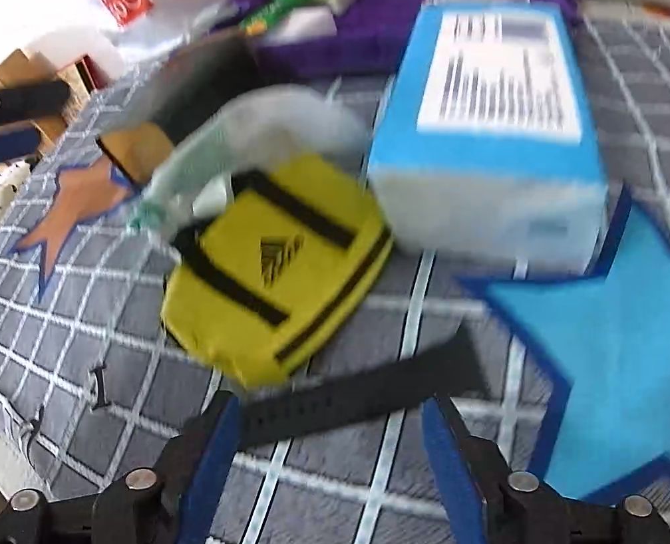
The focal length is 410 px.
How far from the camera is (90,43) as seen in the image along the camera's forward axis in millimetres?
667

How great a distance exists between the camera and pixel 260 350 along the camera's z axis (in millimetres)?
159

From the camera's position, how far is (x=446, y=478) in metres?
0.087

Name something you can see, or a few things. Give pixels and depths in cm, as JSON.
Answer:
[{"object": "yellow pouch", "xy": [276, 263], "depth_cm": 17.9}]

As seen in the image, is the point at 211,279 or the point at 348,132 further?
the point at 348,132

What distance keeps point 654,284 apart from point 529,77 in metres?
0.103

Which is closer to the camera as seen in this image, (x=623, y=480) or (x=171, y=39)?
(x=623, y=480)

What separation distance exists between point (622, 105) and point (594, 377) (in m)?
0.183

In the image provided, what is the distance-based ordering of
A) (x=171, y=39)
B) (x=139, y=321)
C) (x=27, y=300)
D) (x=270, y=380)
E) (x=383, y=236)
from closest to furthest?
1. (x=270, y=380)
2. (x=383, y=236)
3. (x=139, y=321)
4. (x=27, y=300)
5. (x=171, y=39)

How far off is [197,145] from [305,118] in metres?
0.052

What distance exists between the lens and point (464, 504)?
7.3cm

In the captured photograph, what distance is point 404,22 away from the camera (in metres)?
0.313

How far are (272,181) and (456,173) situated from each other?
8.7cm

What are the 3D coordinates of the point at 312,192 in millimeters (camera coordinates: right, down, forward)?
(-10, -36, 184)

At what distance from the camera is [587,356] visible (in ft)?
0.439

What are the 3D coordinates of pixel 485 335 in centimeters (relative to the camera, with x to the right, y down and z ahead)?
(5.9, 2.4, 15.2)

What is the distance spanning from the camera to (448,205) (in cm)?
15.0

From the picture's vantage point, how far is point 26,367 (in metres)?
0.230
